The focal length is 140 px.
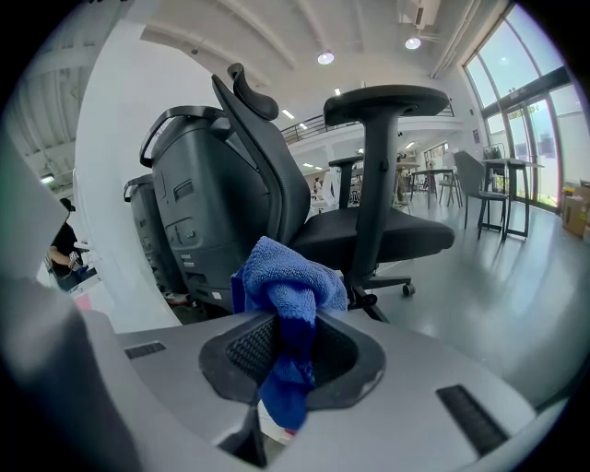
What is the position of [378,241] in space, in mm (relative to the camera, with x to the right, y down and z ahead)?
(156, 8, 244)

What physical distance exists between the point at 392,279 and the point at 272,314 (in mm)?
716

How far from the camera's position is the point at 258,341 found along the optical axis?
0.07m

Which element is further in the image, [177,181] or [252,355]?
[177,181]

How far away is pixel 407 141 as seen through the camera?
3255 millimetres

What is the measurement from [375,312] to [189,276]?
871 mm

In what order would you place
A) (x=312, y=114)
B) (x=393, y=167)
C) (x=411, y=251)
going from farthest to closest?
(x=312, y=114) > (x=411, y=251) > (x=393, y=167)

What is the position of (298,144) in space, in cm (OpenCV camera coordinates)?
(7.1, -370.3, 492.4)

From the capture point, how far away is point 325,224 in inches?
18.64

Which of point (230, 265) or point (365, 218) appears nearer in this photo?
point (365, 218)

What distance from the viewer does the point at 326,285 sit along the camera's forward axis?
0.10 metres

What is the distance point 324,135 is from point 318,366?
6.00 meters

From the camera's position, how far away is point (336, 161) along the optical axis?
0.68 m

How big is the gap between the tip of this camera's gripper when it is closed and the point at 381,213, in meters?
0.21

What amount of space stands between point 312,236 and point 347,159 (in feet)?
1.83

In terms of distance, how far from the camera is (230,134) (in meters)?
0.45

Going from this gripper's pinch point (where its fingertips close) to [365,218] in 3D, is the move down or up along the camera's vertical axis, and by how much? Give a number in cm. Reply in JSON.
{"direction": "up", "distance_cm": 8.8}

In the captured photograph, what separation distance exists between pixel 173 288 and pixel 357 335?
49.98 inches

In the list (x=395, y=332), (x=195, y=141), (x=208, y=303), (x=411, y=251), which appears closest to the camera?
(x=395, y=332)

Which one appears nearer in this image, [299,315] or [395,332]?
[395,332]

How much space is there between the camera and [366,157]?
199 mm

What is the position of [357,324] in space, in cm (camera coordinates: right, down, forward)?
(3.6, 5.2, 7.2)

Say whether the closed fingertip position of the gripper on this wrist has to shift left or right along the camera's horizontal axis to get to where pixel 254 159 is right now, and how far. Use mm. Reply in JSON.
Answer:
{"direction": "left", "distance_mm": 102}

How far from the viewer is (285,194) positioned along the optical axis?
1.106 feet

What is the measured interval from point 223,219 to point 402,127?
5.58 meters

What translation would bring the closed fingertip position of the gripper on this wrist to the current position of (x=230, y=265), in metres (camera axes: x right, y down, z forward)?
(-0.246, 0.055, 0.391)

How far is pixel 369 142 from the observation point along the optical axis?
0.612ft
